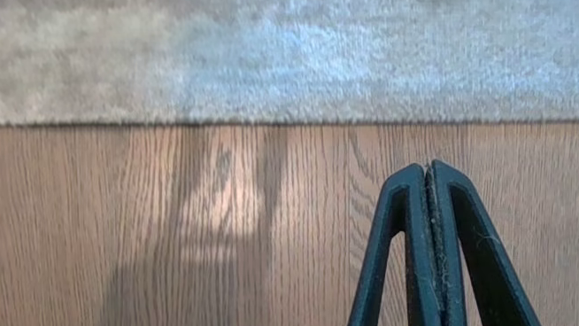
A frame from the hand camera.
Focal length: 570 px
Prompt: Depth estimate for the point at 499,112, please. (Unit: centimetres)
Response: 57.3

Prompt: Tell me how far into the scene the point at 2,307 sits, measured from the camera. (Unit: centimetres)
Response: 66.0

Prompt: Please compute the straight-line distance between the point at 238,114 and the point at 499,112. (Unit: centimetres)
Response: 27.4

Prompt: For this image, determine the depth of the point at 166,87. (Unit: centimetres)
Response: 63.9

Prompt: distance from camera to the point at 61,109 (centimetres)?
Response: 65.7

Prompt: Could you work out the distance between the point at 61,109 and the point at 73,298 (centimetres)?
Response: 20.3

